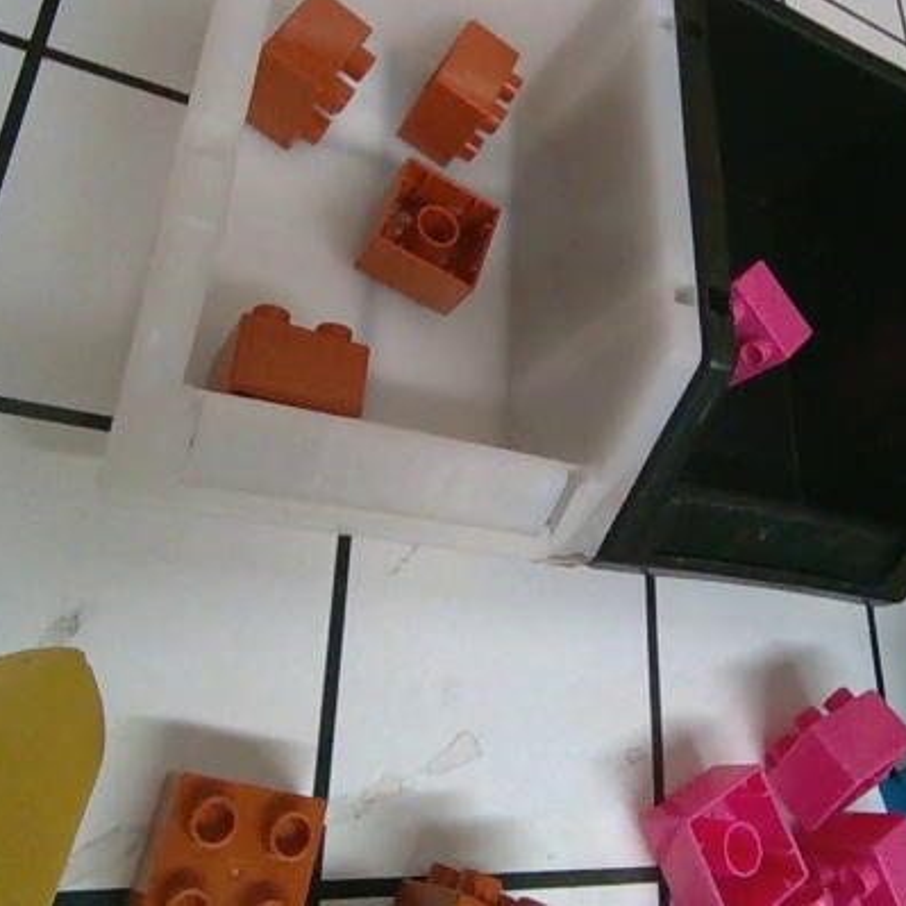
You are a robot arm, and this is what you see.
**A scan reads the image's pixels row by row starting from the bottom. Which does it reach first, the orange brick at (284, 362) or the brown-orange plastic brick at (228, 843)?**
the brown-orange plastic brick

**If this photo were printed on thin paper and viewed from the front, which side would the orange brick at (284, 362) be on, left or right?**
left

**Nudging the orange brick at (284, 362) sideways with fingers on its left side in the camera's view: toward the gripper or away from the gripper?**
toward the gripper

**Suppose the image is cut in two down the middle and only the right piece is saved. Is the black rectangular bin at (829, 473) in the saved piece?**
yes

**Where would you grab the black rectangular bin at (829, 473), its left or right side, to pull it in toward the middle of the image?**
left

**Could the gripper sweep through the whole left half of the photo and hit the brown-orange plastic brick at (228, 843)?**
yes

